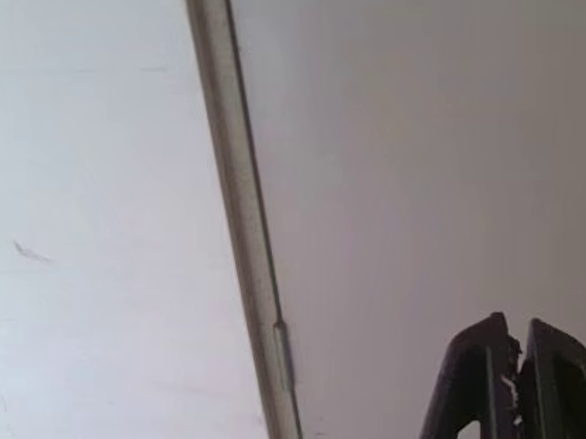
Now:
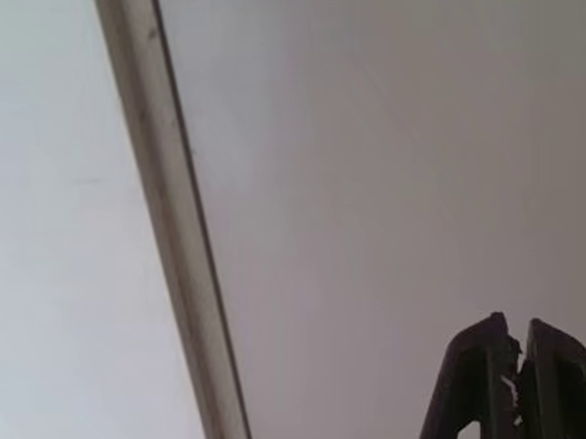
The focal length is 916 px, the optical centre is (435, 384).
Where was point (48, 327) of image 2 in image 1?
[115, 202]
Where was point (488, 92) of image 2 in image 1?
out of view
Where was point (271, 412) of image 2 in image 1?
[298, 287]
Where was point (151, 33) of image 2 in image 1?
out of view
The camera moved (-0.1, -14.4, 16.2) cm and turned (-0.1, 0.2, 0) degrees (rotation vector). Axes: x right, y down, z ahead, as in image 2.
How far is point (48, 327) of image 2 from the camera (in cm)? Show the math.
In image 1: (115, 202)
Lens distortion: small
With the camera's turn undone = (115, 202) rotated by (0.1, -0.2, 0) degrees = (111, 200)
Shift in y = 200 - 327 = -127 px
Pixels from centre = 200 - 384 = -184 px
Depth = (focal length * move down - pixels from centre * move ahead) / shift = (916 * (-14.4) - (-184) * 16.2) / (-127) = (-13190.4 - (-2980.8)) / (-127) = -10209.6 / (-127) = 80.4 cm
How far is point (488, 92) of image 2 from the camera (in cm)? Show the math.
In image 1: out of view, so can't triangulate
Depth by eye ≈ 69.5 cm
